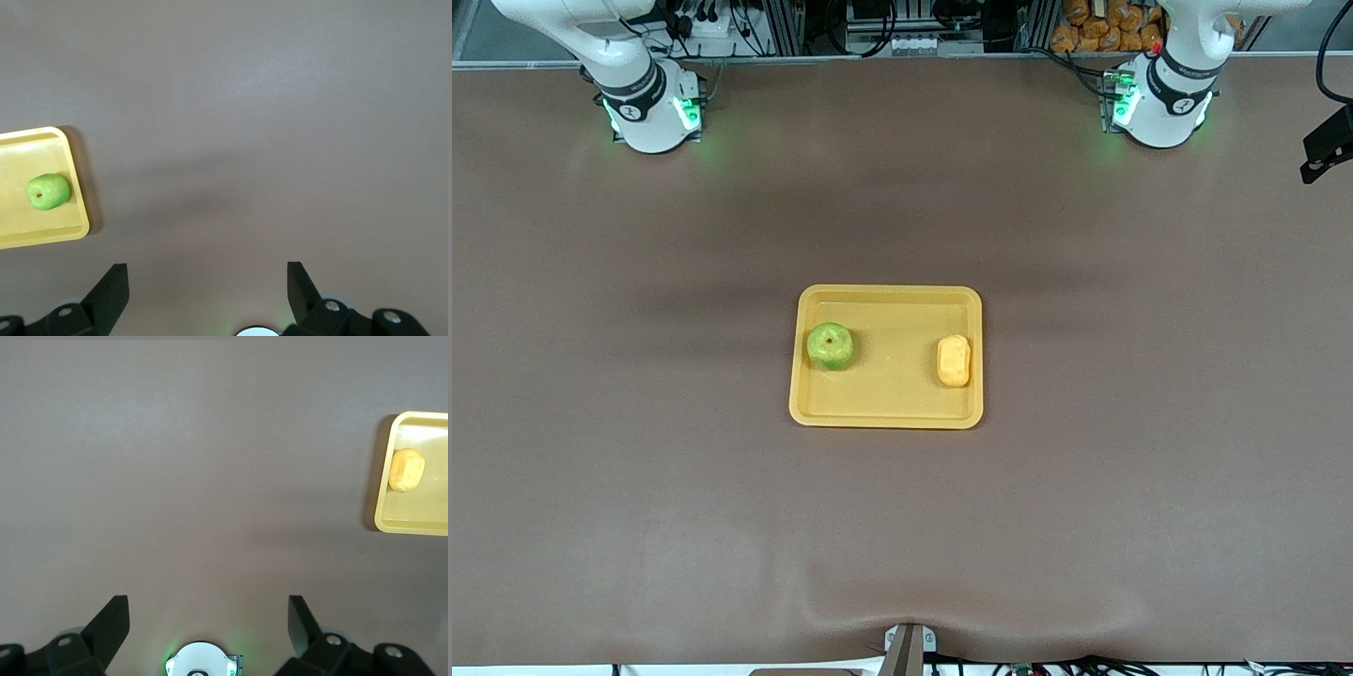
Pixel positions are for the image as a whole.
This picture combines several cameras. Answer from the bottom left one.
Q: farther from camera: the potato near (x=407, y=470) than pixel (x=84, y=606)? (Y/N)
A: N.
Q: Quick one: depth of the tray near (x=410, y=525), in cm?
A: About 62 cm.
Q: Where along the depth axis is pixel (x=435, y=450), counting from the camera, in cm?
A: About 60 cm.
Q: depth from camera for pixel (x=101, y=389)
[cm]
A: About 59 cm.
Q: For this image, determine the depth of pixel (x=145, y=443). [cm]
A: About 61 cm.
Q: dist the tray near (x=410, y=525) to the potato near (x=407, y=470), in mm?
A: About 140 mm.
